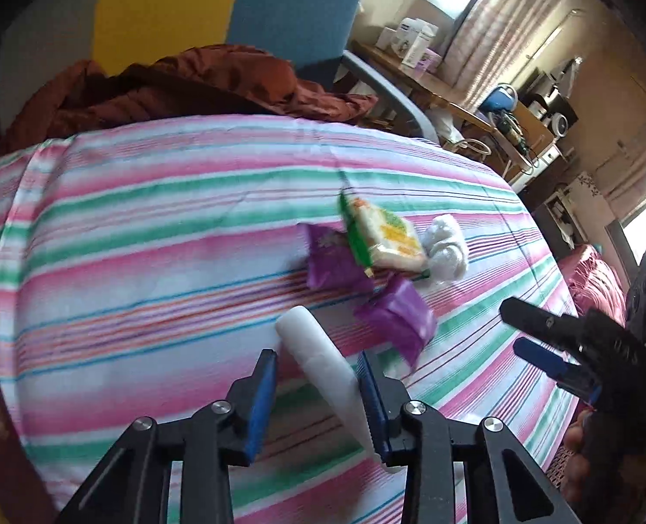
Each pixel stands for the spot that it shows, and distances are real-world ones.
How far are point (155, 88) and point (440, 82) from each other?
1.241 meters

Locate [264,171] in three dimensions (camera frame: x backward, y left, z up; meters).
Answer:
(-0.234, 0.053, 0.085)

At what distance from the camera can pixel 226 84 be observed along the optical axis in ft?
1.016

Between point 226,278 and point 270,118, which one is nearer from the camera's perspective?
point 226,278

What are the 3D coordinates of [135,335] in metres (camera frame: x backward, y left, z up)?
(-0.126, 0.112, -0.041)

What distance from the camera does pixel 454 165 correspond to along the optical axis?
0.426 meters

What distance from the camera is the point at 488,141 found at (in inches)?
51.79

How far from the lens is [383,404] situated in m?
0.077

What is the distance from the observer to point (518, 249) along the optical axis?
14.96 inches

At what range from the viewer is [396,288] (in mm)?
188

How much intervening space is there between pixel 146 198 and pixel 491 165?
2.070 meters

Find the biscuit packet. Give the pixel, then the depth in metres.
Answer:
(383,239), 0.179 metres

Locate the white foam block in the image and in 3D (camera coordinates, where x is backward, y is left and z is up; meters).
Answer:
(322, 368), at (-0.119, 0.000, -0.050)

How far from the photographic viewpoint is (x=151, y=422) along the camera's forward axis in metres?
0.058

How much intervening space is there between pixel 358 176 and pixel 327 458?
0.265 metres

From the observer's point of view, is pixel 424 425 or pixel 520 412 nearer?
pixel 424 425

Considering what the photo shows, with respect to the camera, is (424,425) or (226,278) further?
(226,278)

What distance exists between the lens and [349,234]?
176mm

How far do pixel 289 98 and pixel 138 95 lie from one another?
0.238m
